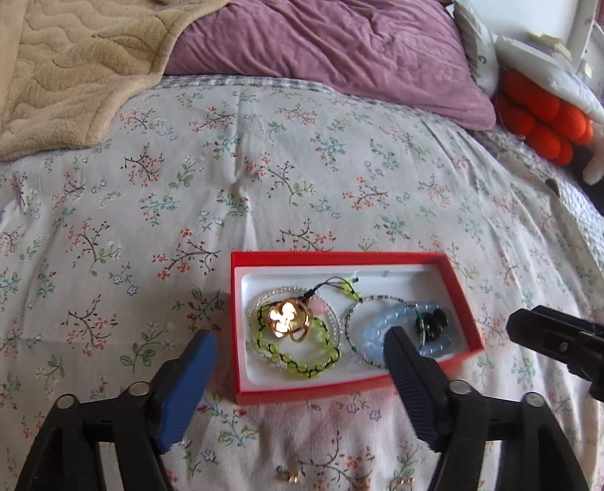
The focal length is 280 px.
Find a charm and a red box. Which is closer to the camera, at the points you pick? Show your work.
Charm: at (290, 317), depth: about 17.7 cm
Red box: at (248, 392), depth: about 13.2 cm
Compare the depths: 13.2 < 17.7
Closer: red box
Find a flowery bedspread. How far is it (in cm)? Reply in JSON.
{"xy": [118, 239], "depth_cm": 22.3}
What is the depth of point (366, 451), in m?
0.159
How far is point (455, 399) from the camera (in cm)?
6.5
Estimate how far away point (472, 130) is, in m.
0.582
